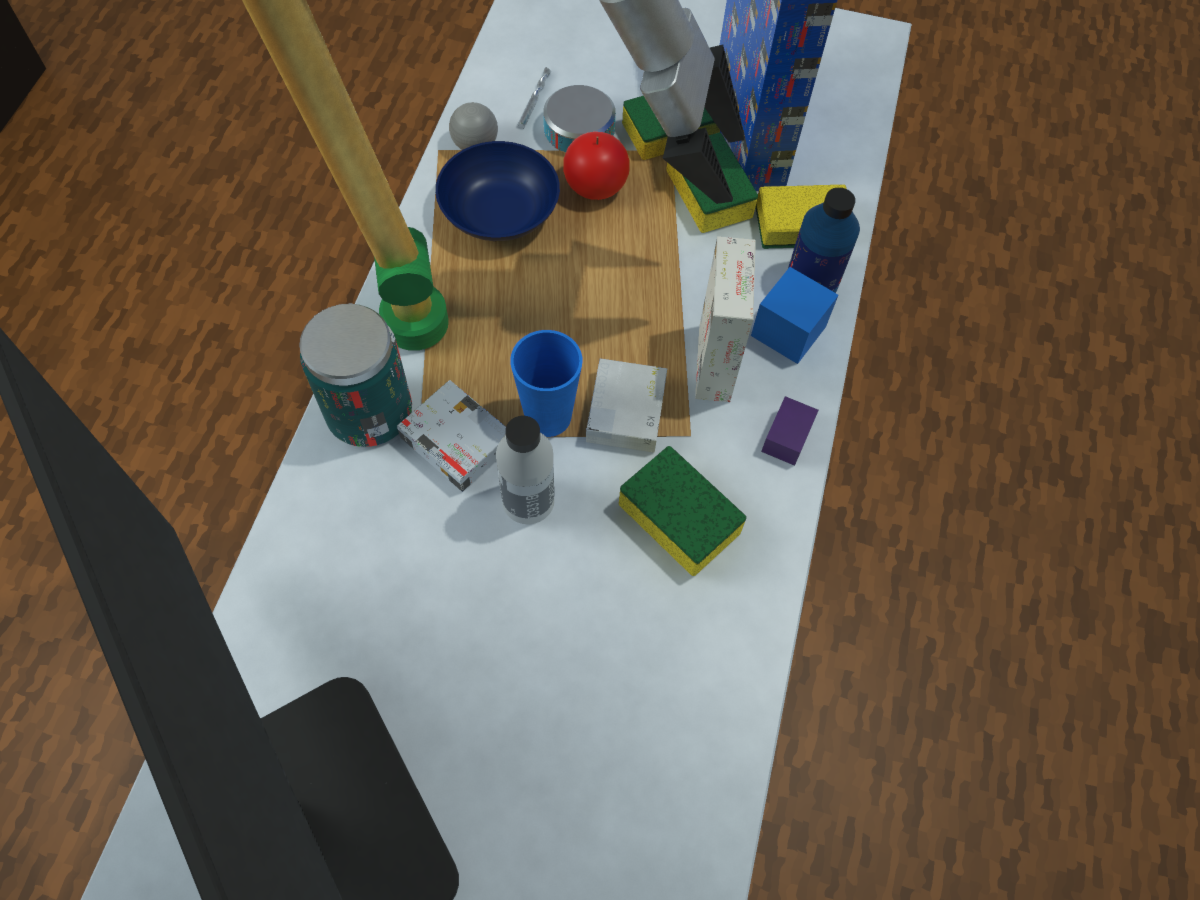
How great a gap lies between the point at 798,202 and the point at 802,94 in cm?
12.5

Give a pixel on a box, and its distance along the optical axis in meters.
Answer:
(453, 435), 1.028 meters

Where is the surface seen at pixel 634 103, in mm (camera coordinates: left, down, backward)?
(-41, -407, -1225)

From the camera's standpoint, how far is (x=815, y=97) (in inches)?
50.73

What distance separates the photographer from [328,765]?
2.949ft

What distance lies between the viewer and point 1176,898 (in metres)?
1.487

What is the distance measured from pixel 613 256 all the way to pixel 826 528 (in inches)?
29.81

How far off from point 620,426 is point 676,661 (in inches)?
9.34

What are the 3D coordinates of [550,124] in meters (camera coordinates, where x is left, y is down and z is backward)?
(0.058, -0.378, -1.210)

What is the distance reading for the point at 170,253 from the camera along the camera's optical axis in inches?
76.86

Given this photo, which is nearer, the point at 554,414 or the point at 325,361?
the point at 325,361

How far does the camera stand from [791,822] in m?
1.520

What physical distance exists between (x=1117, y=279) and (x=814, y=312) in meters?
1.210

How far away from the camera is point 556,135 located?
3.976 ft

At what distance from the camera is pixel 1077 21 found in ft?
7.573

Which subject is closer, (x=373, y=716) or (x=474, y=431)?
(x=373, y=716)

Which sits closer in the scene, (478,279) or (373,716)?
(373,716)

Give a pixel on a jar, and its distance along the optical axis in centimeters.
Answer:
[355, 374], 93.5 centimeters

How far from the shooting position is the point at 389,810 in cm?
88.4
